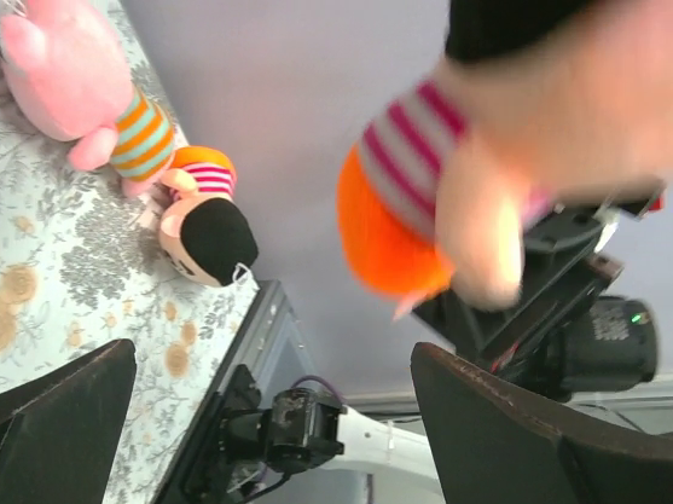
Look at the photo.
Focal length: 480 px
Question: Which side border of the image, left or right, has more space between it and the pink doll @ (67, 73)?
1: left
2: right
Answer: 2

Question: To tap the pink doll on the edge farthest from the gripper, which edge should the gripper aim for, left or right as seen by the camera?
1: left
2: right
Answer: 1

